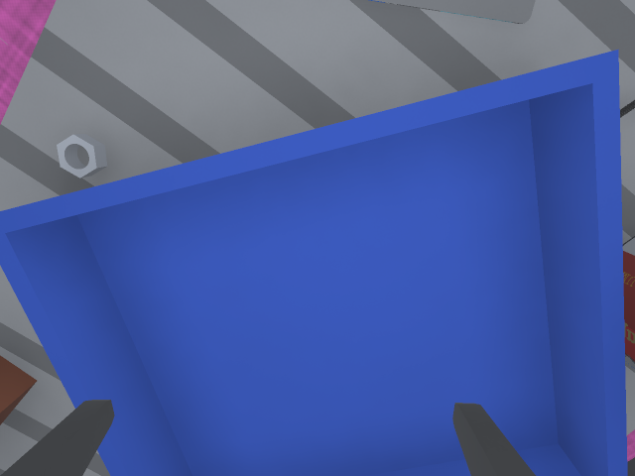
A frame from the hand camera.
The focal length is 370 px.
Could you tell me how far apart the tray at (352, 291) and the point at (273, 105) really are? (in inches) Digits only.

3.6

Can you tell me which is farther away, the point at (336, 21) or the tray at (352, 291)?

tray at (352, 291)

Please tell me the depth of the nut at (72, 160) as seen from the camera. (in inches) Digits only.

6.5

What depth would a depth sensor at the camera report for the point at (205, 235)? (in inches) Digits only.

6.8

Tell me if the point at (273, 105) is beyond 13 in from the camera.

no

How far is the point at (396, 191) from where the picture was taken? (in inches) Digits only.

6.5

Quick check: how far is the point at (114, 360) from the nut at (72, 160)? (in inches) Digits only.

3.7

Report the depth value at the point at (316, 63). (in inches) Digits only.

6.1

